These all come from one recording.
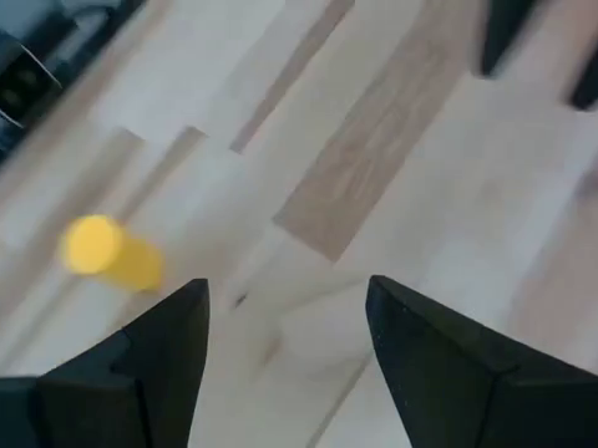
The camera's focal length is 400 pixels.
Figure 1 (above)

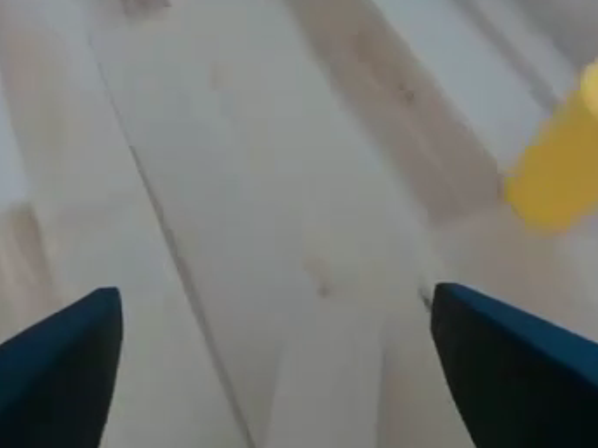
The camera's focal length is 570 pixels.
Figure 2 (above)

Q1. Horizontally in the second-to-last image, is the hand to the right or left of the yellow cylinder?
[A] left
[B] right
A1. [B] right

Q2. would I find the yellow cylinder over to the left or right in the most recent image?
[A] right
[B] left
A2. [A] right

